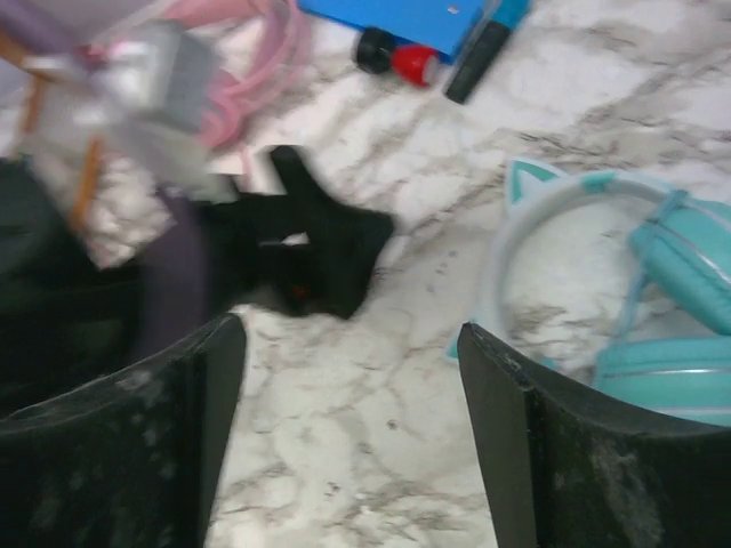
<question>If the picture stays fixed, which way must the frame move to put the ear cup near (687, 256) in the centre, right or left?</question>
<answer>right</answer>
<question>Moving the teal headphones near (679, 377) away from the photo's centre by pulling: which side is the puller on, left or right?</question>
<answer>right</answer>
